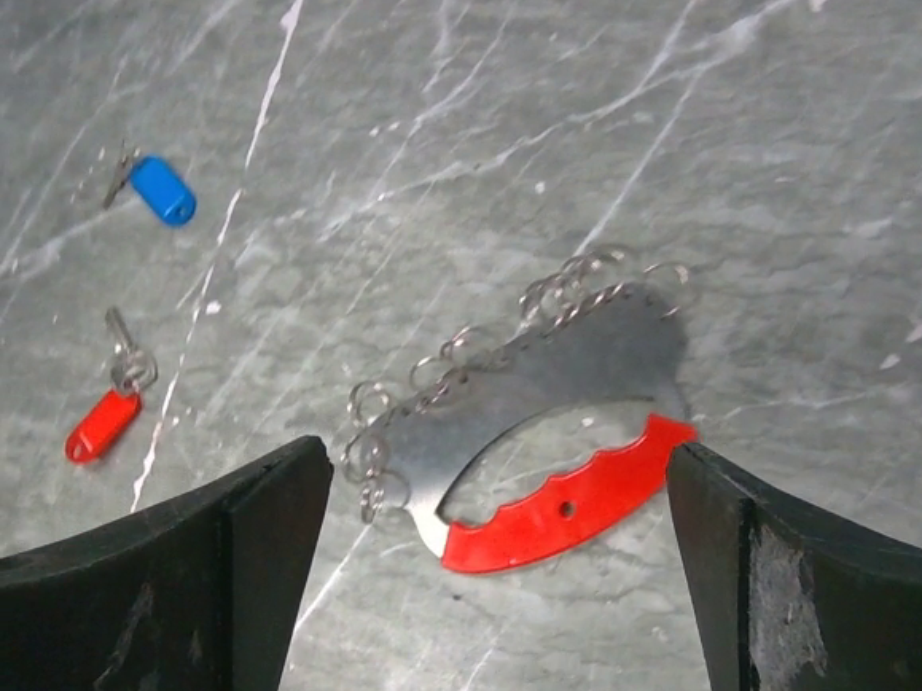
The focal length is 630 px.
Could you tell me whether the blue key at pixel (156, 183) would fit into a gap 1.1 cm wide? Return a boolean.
false
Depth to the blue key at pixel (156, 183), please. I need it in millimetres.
333 mm.
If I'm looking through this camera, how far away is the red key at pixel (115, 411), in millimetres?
That's 320 mm.
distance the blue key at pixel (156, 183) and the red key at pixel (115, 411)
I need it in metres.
They're about 0.123 m apart.
